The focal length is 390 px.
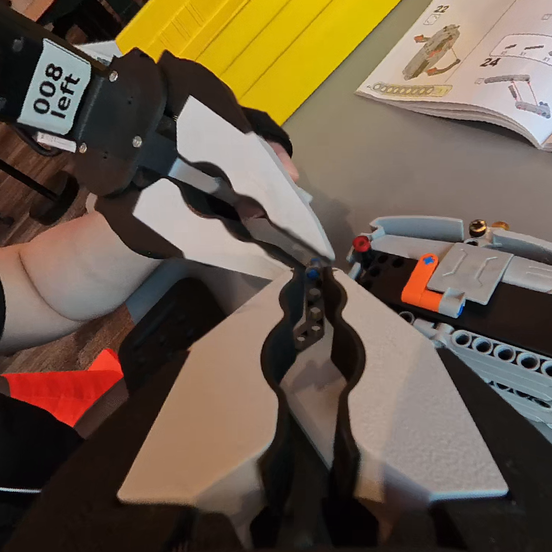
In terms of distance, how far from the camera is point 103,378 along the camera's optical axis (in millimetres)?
1349

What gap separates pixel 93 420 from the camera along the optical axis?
0.507 metres

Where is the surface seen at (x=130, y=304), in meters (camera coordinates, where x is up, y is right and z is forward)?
(-0.033, -0.144, 0.418)

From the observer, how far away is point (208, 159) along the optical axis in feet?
0.608

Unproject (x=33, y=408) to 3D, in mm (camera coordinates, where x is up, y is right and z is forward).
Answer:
(-115, -202, 350)

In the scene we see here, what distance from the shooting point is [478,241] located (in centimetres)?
17.2

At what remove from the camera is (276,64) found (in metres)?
0.366

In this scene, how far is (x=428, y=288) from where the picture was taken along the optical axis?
15.4cm

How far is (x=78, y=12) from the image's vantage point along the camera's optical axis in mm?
1889

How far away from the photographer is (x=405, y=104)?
31.2cm

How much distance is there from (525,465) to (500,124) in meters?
0.244

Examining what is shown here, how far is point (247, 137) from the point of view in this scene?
17.6 centimetres

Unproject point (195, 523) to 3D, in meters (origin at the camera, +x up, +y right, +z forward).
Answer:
(-0.039, -0.012, 0.059)
